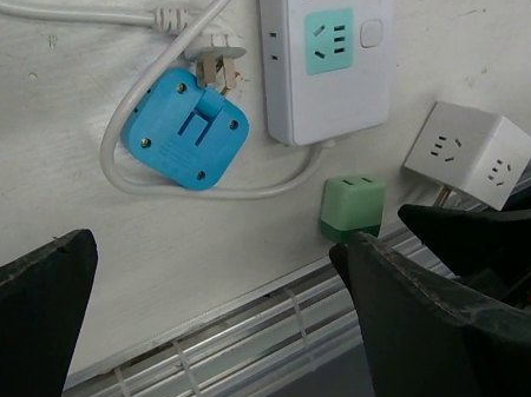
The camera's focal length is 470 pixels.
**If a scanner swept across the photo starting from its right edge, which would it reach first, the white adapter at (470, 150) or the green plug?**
The white adapter.

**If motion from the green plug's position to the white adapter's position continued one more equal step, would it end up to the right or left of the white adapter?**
Right.

